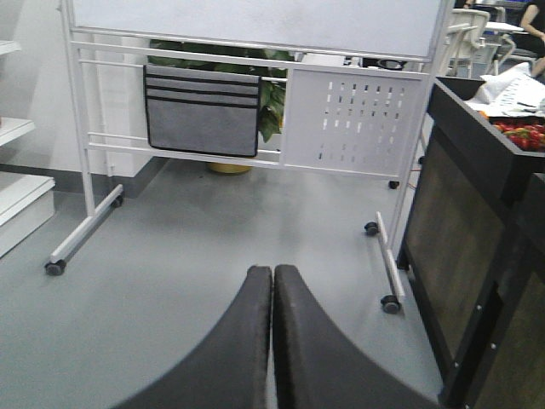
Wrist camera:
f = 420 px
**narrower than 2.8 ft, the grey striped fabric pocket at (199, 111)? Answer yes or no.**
Yes

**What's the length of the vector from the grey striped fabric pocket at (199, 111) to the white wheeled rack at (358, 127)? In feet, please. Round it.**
2 ft

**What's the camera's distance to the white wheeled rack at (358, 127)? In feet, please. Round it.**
5 ft

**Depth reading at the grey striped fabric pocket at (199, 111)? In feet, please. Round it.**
5 ft

